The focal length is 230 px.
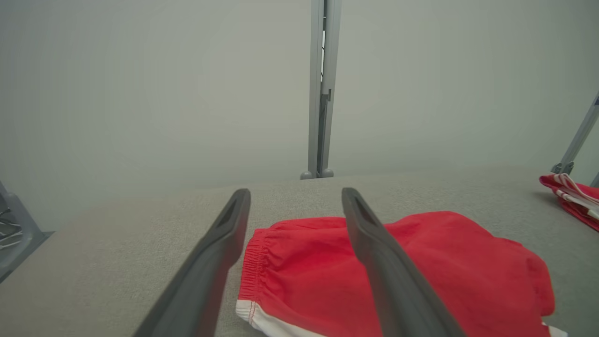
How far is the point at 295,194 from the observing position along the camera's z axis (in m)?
0.424

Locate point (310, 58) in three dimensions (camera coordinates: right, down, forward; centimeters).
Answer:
(2.8, -32.4, 62.5)

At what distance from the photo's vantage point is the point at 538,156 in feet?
2.841

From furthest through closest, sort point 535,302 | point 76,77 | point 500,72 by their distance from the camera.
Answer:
point 500,72, point 76,77, point 535,302

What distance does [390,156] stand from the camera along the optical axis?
0.804 meters

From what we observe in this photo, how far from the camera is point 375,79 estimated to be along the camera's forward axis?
679 millimetres

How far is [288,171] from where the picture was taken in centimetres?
77.3

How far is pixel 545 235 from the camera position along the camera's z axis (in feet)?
1.042

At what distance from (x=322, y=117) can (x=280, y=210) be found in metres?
0.437

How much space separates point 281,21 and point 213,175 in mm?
485

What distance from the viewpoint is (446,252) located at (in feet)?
0.741

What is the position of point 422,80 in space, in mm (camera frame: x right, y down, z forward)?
(374, -295, 693)

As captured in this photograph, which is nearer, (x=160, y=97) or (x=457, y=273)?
(x=457, y=273)

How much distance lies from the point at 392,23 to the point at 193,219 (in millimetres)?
692

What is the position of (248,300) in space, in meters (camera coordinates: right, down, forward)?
(-0.045, 0.107, 0.197)

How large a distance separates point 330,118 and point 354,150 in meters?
0.144

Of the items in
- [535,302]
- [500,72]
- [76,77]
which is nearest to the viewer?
[535,302]

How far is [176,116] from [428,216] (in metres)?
0.667

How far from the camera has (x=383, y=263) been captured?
70mm

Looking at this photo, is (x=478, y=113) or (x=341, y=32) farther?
(x=478, y=113)

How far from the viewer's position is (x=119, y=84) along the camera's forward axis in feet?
1.929

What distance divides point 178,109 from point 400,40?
0.657 metres

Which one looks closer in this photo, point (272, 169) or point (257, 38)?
point (257, 38)
